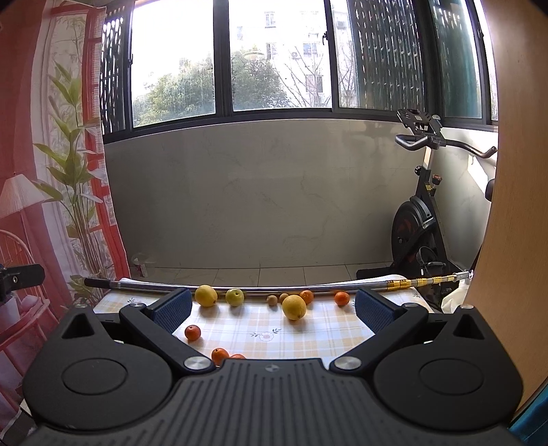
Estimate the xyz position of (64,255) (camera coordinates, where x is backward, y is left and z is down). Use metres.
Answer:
(-0.768, 0.827, 0.112)

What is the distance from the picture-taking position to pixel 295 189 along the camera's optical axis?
157.1 centimetres

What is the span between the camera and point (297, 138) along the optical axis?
4.790ft

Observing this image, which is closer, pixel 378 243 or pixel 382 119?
pixel 382 119

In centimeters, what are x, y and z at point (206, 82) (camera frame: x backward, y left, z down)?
(-150.1, 44.5, -98.1)

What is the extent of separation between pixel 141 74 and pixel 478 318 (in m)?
2.105

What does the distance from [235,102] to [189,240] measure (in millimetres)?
993

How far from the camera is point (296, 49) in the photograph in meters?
1.400

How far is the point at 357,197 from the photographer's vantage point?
1.567 m

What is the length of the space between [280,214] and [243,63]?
1051 mm

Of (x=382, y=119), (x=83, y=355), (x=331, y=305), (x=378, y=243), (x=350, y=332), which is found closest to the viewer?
(x=83, y=355)

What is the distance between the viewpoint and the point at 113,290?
2.270 feet

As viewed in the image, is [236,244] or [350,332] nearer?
[350,332]

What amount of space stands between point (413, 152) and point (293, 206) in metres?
0.883

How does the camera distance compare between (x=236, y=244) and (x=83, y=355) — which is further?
(x=236, y=244)

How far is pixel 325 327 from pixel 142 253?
1.651 meters

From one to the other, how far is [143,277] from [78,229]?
909 millimetres

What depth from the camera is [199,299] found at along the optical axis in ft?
2.018

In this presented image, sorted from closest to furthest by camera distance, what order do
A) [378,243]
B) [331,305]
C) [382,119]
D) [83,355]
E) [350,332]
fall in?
[83,355] < [350,332] < [331,305] < [382,119] < [378,243]

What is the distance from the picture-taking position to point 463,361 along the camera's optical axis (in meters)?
0.046

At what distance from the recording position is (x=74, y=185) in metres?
0.807

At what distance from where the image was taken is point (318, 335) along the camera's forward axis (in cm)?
52.0

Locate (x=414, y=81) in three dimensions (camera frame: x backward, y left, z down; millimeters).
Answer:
(-1437, -1041, -1059)
